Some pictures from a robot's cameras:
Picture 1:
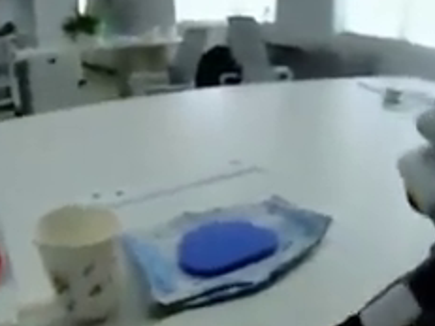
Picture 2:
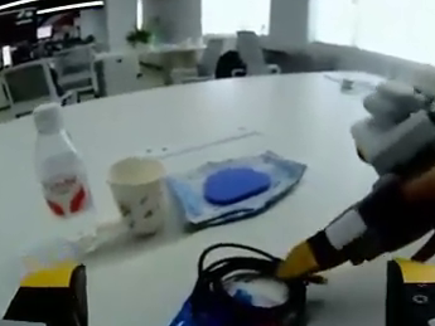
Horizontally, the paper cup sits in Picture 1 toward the left.
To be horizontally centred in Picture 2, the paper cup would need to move right.
